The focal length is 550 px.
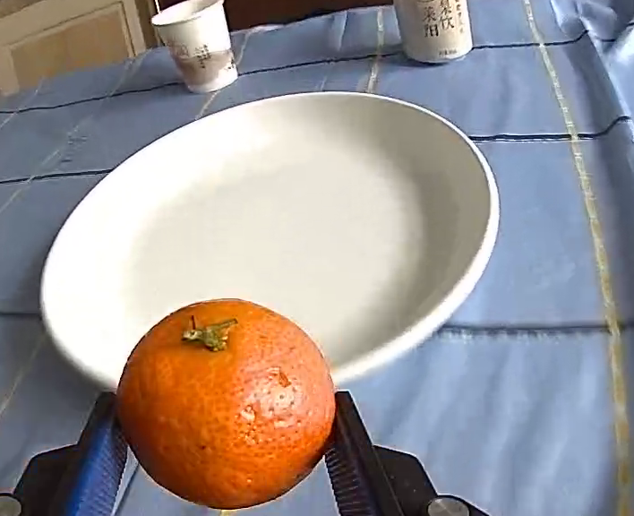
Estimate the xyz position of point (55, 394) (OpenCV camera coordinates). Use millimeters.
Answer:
(-140, 75, 270)

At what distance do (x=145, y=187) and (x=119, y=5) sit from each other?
1.122m

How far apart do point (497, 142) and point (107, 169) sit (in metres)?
0.319

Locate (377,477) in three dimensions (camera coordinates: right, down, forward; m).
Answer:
(0.011, 0.035, 0.085)

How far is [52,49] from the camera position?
1.321 m

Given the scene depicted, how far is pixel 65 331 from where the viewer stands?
0.836 ft

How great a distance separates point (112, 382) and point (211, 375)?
143 mm

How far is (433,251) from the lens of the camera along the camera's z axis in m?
0.285

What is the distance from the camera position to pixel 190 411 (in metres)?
0.097

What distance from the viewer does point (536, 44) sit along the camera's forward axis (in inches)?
18.30

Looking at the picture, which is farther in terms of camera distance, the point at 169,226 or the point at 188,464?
the point at 169,226

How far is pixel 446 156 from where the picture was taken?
317 millimetres

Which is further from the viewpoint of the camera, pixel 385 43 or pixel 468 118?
pixel 385 43

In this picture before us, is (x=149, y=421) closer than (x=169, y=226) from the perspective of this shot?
Yes

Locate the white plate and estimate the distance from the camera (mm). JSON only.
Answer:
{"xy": [286, 194], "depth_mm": 355}

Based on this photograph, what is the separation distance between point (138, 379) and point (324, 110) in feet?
1.020

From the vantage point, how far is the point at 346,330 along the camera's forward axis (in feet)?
0.857

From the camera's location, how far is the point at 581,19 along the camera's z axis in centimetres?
47.6
